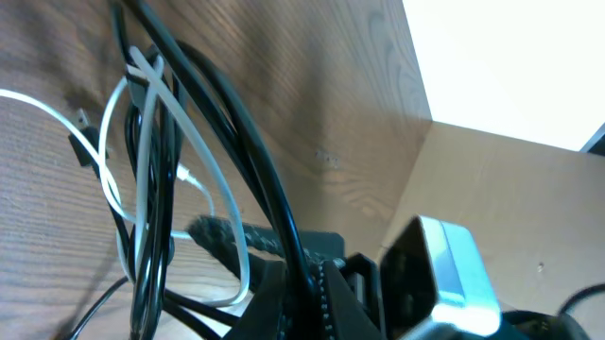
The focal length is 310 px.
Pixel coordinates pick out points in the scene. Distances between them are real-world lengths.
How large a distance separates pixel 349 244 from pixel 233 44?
523 mm

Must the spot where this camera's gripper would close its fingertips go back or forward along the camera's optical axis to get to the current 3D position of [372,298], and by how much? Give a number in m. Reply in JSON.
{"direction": "forward", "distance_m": 0.067}

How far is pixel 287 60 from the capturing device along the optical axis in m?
0.343

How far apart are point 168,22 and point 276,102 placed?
0.145m

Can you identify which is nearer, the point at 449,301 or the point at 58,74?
the point at 449,301

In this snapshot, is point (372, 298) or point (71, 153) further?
point (71, 153)

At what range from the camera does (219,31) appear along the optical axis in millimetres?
263

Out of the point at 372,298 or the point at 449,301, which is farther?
the point at 372,298

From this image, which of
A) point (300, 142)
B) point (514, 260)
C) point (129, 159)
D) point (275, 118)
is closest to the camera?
point (129, 159)

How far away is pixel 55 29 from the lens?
177 mm

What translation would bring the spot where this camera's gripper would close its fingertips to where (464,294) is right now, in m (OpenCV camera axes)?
(0.056, 0.009, 0.010)

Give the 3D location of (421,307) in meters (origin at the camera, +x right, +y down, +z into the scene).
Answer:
(0.043, 0.051, 0.113)

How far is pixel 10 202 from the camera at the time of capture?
186mm

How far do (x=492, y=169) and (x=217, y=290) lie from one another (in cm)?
77.4

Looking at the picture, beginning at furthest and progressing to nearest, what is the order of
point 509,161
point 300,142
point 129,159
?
point 509,161 > point 300,142 > point 129,159

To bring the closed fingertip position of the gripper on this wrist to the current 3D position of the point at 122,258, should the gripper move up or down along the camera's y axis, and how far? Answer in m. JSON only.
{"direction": "down", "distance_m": 0.038}

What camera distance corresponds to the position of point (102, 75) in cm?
20.4

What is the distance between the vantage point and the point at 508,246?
759 millimetres

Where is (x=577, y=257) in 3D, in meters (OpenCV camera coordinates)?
(0.619, 0.198, 0.690)

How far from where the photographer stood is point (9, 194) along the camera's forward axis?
0.184m

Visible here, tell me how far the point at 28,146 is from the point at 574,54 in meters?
0.690

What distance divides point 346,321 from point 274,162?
325 millimetres

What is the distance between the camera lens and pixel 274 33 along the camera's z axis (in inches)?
12.39

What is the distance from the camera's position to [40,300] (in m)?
0.216

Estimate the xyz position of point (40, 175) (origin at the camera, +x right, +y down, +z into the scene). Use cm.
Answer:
(-16.9, 0.3, 19.3)

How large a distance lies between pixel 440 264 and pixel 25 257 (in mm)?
252

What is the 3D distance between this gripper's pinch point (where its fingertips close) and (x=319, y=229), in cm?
45.3
